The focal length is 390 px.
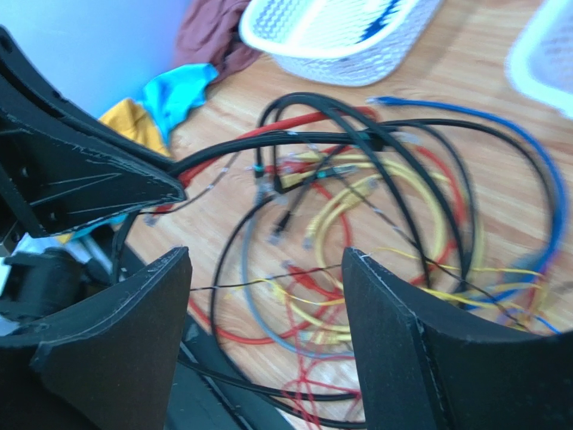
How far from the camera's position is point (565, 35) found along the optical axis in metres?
0.337

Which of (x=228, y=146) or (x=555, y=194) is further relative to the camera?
(x=555, y=194)

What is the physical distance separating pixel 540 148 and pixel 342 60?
8.81 inches

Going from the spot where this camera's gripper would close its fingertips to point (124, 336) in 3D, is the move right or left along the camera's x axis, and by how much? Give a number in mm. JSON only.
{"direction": "left", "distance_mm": 26}

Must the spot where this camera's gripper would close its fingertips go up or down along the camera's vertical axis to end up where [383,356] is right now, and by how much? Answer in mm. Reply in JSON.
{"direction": "down", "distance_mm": 18}

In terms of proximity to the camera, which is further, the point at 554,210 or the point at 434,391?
the point at 554,210

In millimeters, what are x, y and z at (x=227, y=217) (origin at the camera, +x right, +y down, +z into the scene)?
(-79, 3, 509)

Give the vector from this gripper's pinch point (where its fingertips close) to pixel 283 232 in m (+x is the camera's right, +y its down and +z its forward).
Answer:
(0.005, 0.004, 0.314)

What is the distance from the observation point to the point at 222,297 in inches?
18.06

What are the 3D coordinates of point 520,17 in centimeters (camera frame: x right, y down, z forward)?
(27.3, -23.0, 45.9)

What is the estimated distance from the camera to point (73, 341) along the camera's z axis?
0.198 ft

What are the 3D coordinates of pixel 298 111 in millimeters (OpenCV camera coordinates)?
(16, -144, 540)

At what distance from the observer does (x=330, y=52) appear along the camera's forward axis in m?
0.435

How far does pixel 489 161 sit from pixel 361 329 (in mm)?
350

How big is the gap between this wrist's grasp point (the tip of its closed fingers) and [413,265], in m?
0.275

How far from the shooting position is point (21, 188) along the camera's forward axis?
186 mm

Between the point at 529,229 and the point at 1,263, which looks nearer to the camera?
the point at 529,229

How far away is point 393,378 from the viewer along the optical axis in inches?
3.42

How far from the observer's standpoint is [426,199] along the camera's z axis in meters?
0.408

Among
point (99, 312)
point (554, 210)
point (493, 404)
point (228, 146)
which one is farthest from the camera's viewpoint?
point (554, 210)

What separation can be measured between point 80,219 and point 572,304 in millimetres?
372

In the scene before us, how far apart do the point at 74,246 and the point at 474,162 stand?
59.1 centimetres

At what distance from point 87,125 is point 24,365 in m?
0.181

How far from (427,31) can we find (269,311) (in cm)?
40.8

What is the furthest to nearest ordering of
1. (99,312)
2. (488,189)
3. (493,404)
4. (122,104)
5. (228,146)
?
(122,104)
(488,189)
(228,146)
(99,312)
(493,404)

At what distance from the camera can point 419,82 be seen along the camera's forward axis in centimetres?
47.7

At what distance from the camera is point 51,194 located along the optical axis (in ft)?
0.647
